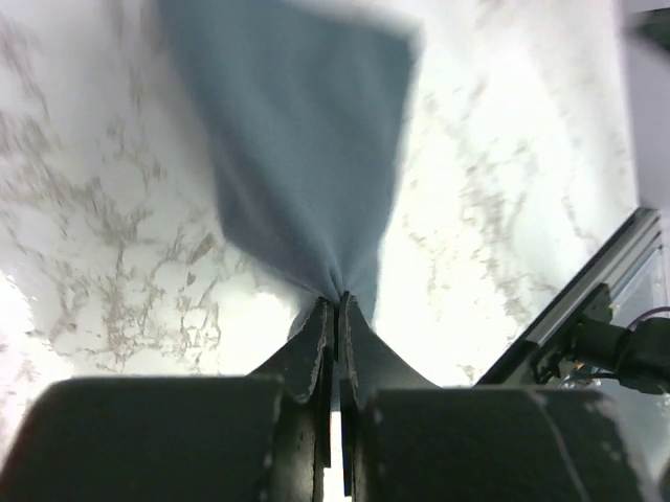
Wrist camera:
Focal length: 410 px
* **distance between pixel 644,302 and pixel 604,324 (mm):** 251
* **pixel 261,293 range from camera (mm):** 311
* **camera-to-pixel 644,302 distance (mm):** 720
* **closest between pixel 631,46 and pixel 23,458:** pixel 23,458
